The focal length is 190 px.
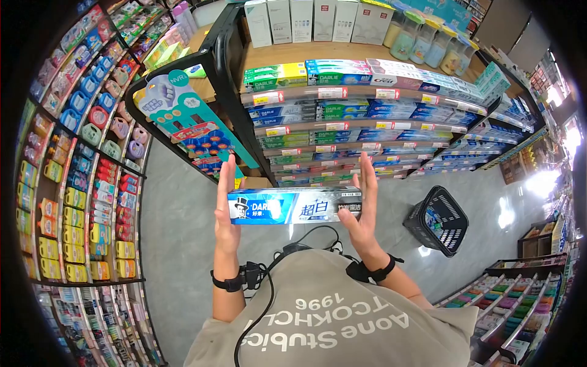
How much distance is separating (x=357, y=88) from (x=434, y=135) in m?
0.665

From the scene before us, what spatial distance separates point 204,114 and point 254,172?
2.208 feet

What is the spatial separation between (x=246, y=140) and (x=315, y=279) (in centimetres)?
62.2

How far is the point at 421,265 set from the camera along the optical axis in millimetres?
1448

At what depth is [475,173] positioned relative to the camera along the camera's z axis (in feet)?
5.180

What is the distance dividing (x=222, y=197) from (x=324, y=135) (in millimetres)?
616

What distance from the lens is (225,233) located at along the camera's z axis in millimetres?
294

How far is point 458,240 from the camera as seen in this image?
1.020 meters

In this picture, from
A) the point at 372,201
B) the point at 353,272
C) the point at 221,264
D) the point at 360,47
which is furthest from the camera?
the point at 360,47

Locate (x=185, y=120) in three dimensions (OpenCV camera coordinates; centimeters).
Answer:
(-42.8, -24.7, 57.5)

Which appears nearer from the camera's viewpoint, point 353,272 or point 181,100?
point 353,272

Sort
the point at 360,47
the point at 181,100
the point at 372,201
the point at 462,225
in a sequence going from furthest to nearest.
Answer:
the point at 462,225, the point at 360,47, the point at 181,100, the point at 372,201

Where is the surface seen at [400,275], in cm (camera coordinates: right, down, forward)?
(22.1, 19.5, 34.0)

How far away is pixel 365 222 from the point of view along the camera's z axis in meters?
0.303

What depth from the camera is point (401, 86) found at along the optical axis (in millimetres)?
511

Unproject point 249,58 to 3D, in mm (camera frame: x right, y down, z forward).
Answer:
(-185, -469, 551)

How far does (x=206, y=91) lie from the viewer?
0.509m

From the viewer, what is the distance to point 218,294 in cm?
34.1

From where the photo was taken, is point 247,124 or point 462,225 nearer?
point 247,124

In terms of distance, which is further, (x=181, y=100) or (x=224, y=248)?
(x=181, y=100)

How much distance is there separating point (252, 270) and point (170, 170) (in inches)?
76.01

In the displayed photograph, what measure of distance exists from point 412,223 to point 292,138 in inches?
45.73

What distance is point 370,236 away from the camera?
0.300 meters
